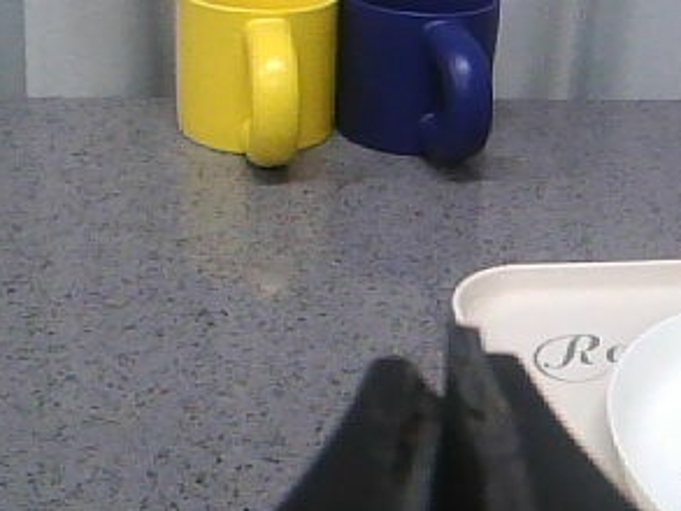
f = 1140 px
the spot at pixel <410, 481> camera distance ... 9.4cm
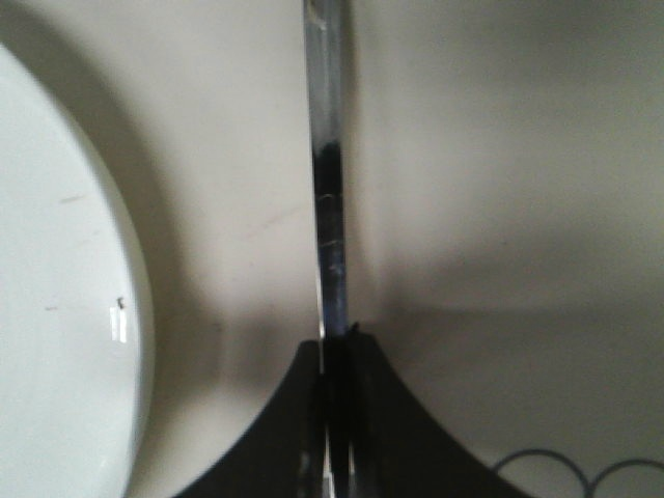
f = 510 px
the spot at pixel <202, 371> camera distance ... 13.3cm
